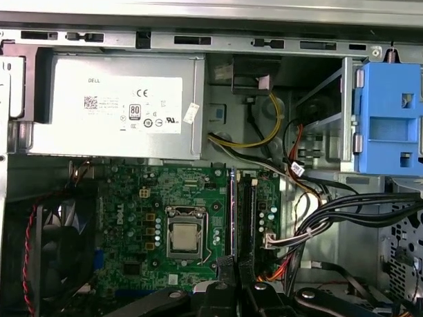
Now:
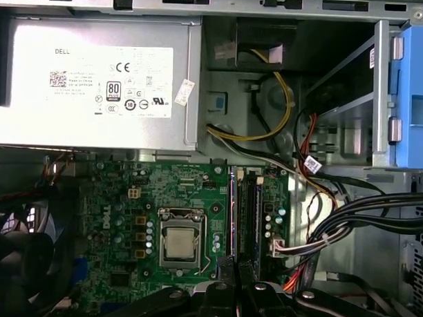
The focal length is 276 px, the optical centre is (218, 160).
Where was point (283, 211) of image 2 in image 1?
[275, 209]
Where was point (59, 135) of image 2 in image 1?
[91, 146]
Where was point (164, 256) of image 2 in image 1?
[170, 248]
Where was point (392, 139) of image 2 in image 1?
[356, 150]
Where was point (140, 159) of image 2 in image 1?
[150, 163]
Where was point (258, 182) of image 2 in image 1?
[253, 183]
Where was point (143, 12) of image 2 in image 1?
[159, 50]
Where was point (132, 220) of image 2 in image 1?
[142, 217]
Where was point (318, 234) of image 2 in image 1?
[304, 228]
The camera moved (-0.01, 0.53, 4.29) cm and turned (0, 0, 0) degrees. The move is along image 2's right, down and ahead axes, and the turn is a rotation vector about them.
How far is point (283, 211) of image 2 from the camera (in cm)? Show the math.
Match in image 1: (275, 209)
Lens distortion: small
Corrected for the turn = (275, 209) rotated by (0, 0, 0) degrees = (275, 209)
Disparity in x = 275 - 283 = -8 px, too small to triangulate
Depth by eye ~ 29.7 cm
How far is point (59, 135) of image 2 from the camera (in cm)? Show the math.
Match in image 1: (91, 146)
Lens distortion: small
Corrected for the turn = (91, 146) rotated by (0, 0, 0) degrees = (91, 146)
Disparity in x = 91 - 59 = 32 px
Pixels from centre = 91 - 218 = -127 px
Depth = (focal length * move right - pixels from centre * move ahead) / disparity = (276 * (-0.01) - (-127) * 4.29) / 32 = (-2.76 - (-544.83)) / 32 = 542.07 / 32 = 16.9 cm
